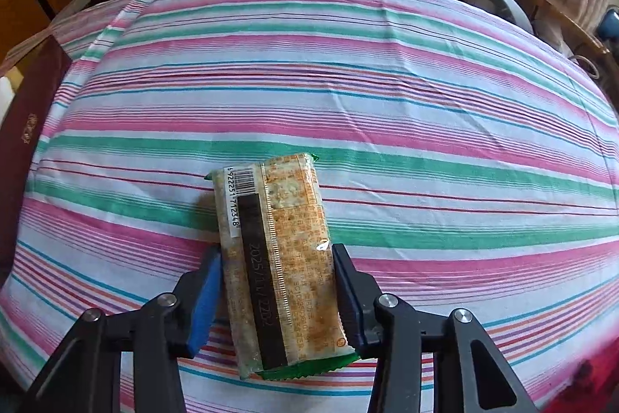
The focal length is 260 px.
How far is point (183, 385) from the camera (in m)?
0.101
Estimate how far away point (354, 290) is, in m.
0.093
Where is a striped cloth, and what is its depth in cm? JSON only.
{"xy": [465, 148], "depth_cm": 14.6}
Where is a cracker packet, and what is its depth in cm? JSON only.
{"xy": [278, 264], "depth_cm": 11.2}
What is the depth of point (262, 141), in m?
0.161
